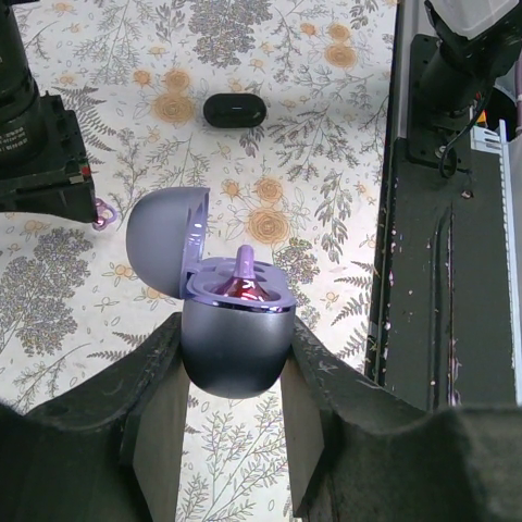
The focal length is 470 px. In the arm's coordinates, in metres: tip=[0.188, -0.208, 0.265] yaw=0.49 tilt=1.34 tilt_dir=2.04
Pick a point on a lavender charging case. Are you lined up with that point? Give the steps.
Lavender charging case: at (237, 331)
Spot straight below the gripper: (234, 324)
Gap right in the picture ≈ -0.002 m
Gap up in the picture ≈ -0.017 m
Picture right, in the arm's axes = (cos(yaw), sin(yaw)) = (cos(0.49), sin(0.49)) = (0.882, 0.471)
Picture up, in the arm's axes = (-sin(yaw), cos(yaw)) = (-0.471, 0.882)
Move = gap right × picture right + gap up × picture up = -0.002 × (0.882, 0.471) + (-0.017) × (-0.471, 0.882) = (0.006, -0.016) m
Target = tip + move = (0.188, -0.208) + (0.006, -0.016) = (0.194, -0.224) m
Distance to move = √(0.006² + (-0.016)²) = 0.017 m
Lined up (within 0.02 m)? 0.017 < 0.02, so yes
